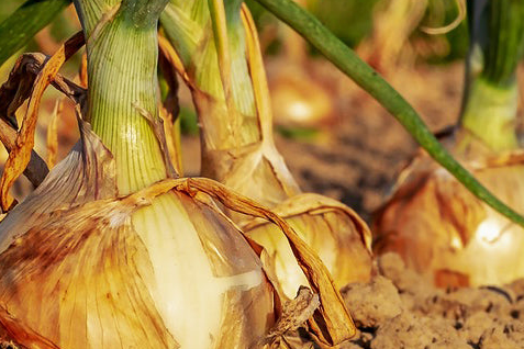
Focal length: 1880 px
**Could you tell me the width of the onion neck located at (127, 100)? In centimeters, please.**
2.0cm

**How far is the onion neck located at (127, 100) from where the picture was taken?
A) 52.4cm B) 107.2cm**
A)

**distance camera the onion plant located at (241, 72)
A) 58.4cm B) 32.2cm**
A)

**Range to the yellow onion located at (121, 290)?
A) 26.7cm B) 93.4cm C) 49.9cm D) 14.3cm**
C)

**If you measured straight from the yellow onion located at (121, 290) to the onion plant located at (241, 72) with a ruler, what would you get?
A) 11.0cm B) 7.4cm**
A)

